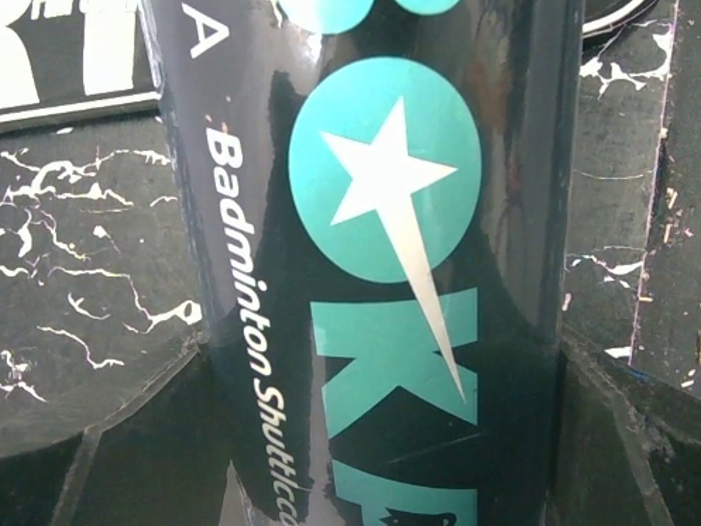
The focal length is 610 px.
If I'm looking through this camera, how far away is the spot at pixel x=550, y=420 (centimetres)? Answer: Looks like 8.0 cm.
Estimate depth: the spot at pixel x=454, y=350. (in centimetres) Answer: Somewhere near 8.6 cm.
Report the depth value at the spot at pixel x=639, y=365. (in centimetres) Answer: Roughly 24.1 cm from the viewpoint.
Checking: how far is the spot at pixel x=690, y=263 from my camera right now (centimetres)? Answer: The camera is 23.8 cm from the spot at pixel x=690, y=263.
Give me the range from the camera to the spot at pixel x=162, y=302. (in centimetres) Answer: About 30.5 cm from the camera.
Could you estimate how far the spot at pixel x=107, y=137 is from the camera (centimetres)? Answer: 32.1 cm from the camera.
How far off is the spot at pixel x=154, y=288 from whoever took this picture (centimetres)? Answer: The depth is 30.7 cm.
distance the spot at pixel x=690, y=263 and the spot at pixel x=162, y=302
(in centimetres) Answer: 23.9 cm or so.
